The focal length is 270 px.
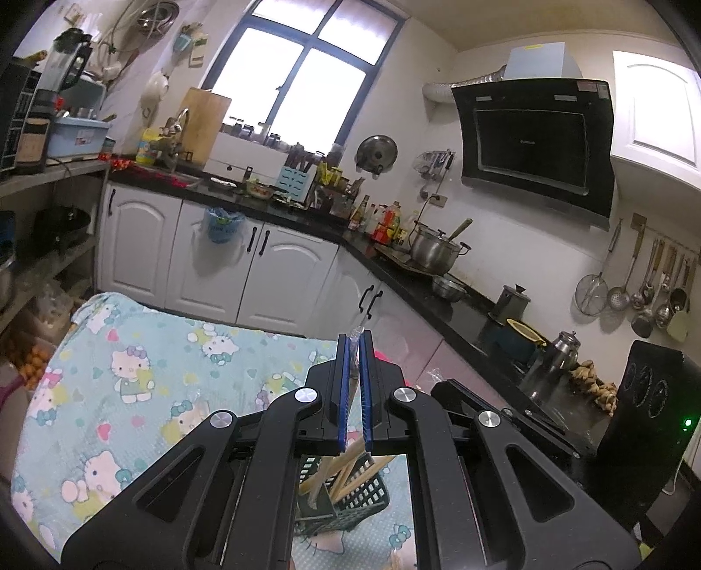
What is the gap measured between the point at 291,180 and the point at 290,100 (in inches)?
24.00

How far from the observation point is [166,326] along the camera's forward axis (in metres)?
0.473

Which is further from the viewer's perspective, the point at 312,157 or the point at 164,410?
the point at 312,157

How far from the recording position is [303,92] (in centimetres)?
155.9

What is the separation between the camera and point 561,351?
0.635 meters

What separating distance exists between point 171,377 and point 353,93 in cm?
206.1

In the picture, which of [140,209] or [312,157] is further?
[312,157]

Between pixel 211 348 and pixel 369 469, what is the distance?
0.395m

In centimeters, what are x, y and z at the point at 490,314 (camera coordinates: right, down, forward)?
(58.3, 14.4, 101.4)

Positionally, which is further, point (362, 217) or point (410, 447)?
point (362, 217)

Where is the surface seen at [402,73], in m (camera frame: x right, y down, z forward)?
(0.410, -1.618, 1.635)

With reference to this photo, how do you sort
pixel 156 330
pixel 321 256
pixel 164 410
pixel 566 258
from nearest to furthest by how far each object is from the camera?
pixel 164 410 < pixel 156 330 < pixel 566 258 < pixel 321 256

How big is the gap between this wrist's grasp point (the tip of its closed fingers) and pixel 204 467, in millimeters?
93

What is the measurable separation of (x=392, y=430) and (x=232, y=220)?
1162 mm

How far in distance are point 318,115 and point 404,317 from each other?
156.5cm

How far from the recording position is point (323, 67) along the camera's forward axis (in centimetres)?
151.7

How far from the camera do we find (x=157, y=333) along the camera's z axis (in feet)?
1.441

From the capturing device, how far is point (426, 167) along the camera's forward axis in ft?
5.749

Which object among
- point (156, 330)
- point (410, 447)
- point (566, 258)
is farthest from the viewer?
point (566, 258)

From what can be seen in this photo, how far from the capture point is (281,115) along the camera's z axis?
1.571 meters

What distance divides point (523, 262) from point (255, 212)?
1.264 meters

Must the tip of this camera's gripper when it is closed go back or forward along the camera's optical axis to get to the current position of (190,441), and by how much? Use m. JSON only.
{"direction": "back", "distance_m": 0.079}

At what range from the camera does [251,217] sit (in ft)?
3.842

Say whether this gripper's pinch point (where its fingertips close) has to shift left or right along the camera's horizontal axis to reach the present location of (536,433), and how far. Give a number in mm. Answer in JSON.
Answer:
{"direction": "right", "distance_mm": 112}

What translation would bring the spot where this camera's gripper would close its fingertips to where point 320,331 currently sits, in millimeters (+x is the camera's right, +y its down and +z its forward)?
(-153, 235, 1266)

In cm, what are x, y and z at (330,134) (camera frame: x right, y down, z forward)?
(-14.1, -104.8, 175.1)

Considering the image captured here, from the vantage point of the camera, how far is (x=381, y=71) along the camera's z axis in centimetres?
160.1
